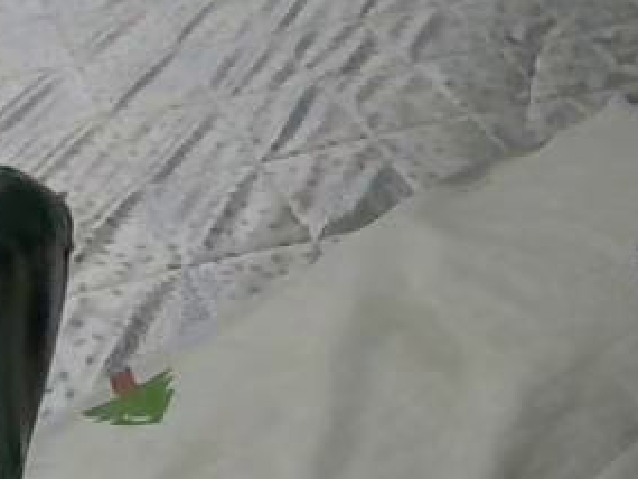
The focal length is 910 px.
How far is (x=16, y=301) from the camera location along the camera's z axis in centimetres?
8.3

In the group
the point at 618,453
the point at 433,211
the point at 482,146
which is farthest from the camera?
the point at 482,146

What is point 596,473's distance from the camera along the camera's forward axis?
310 millimetres

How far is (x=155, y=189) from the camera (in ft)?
2.25

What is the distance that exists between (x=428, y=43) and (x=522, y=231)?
18.43 inches

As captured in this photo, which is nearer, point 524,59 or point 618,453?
point 618,453

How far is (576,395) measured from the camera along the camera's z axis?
0.33 metres

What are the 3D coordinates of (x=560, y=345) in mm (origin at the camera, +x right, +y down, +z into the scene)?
(91, 40, 351)

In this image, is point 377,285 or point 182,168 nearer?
point 377,285

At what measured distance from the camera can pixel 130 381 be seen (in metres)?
0.41

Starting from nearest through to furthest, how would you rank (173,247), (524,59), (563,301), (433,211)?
1. (563,301)
2. (433,211)
3. (173,247)
4. (524,59)

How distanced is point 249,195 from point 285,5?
306 millimetres

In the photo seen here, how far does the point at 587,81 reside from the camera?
2.679ft

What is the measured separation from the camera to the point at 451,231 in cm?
43.4

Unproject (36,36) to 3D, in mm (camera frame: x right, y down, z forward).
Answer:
(-270, -194, 853)

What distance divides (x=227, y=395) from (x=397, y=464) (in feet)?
0.26

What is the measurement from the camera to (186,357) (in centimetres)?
41.6

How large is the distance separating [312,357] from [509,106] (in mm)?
479

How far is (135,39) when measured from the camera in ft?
2.80

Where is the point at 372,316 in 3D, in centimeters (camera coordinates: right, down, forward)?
(2.2, 3.1, 38.0)

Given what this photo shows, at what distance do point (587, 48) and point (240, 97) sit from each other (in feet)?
1.10

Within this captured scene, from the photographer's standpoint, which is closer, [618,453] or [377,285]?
[618,453]

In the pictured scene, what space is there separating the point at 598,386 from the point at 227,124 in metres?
0.48
